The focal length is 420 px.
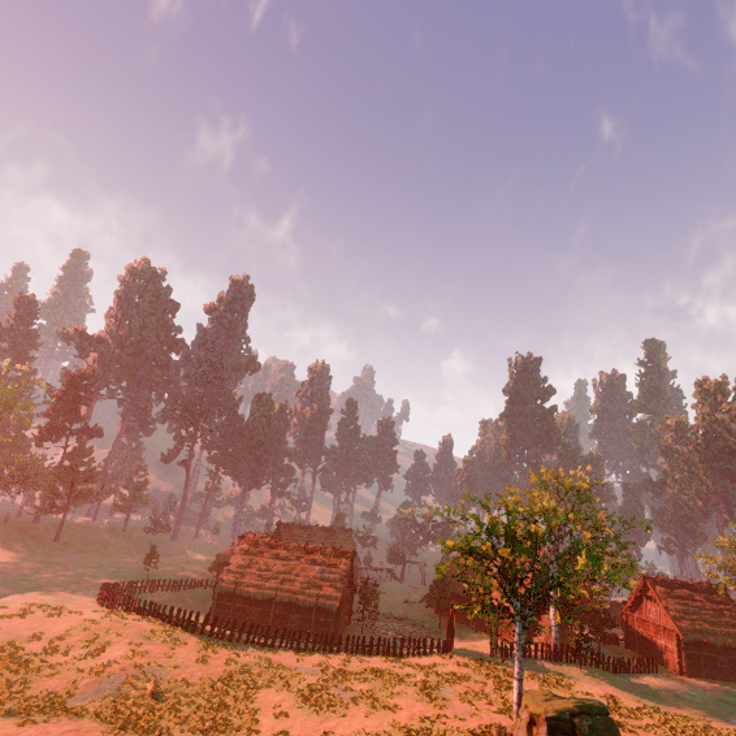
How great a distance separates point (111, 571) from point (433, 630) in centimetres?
3919

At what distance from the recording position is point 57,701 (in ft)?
61.1

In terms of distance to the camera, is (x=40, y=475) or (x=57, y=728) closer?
(x=57, y=728)

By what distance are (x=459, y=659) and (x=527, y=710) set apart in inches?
734

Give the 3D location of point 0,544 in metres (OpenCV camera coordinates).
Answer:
(-47.68, 23.15, 53.48)

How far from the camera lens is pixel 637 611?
44.2 m

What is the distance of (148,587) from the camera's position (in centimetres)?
4443

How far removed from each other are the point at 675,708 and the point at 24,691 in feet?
135

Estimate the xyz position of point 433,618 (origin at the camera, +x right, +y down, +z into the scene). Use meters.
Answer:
(7.91, 30.32, 48.79)

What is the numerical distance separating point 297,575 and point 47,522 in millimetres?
48683

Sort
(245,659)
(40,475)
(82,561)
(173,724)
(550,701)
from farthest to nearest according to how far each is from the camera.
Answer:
(40,475), (82,561), (245,659), (173,724), (550,701)

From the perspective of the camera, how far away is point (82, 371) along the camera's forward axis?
2609 inches

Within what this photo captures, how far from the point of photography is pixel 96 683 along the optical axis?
2017 centimetres

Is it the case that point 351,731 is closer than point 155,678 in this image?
Yes

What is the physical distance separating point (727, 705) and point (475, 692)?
2334 centimetres

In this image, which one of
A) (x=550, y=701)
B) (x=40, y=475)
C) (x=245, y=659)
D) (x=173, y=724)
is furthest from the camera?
(x=40, y=475)

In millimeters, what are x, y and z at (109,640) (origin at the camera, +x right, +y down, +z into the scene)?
(-15198, 16168, 23996)

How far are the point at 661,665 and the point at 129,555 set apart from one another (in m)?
67.2

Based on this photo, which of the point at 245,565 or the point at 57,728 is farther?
the point at 245,565

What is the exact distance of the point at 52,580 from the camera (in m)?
42.8

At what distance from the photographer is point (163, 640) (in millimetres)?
25366

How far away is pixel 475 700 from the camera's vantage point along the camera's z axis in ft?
75.5

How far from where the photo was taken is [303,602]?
3801cm
